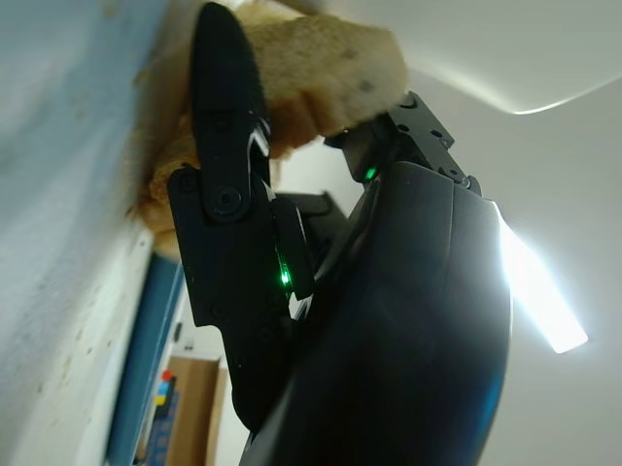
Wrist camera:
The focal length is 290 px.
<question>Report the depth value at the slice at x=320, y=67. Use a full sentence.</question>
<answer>From where the picture was taken, the slice at x=320, y=67 is about 97 millimeters away.</answer>
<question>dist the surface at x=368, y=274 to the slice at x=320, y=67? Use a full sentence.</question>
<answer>The distance separating the surface at x=368, y=274 and the slice at x=320, y=67 is roughly 73 millimeters.</answer>
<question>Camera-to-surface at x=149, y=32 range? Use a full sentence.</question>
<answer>In this image, the depth of the surface at x=149, y=32 is roughly 64 millimeters.</answer>
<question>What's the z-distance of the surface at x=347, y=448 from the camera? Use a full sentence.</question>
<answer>The camera is separated from the surface at x=347, y=448 by 53 millimeters.</answer>
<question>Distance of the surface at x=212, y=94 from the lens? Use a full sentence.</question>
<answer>In this image, the depth of the surface at x=212, y=94 is roughly 78 millimeters.</answer>
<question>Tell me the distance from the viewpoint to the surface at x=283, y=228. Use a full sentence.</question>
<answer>In camera coordinates, the surface at x=283, y=228 has a depth of 80 millimeters.</answer>
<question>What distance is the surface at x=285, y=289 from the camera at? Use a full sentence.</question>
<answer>Relative to the camera, the surface at x=285, y=289 sits at a depth of 76 millimeters.</answer>
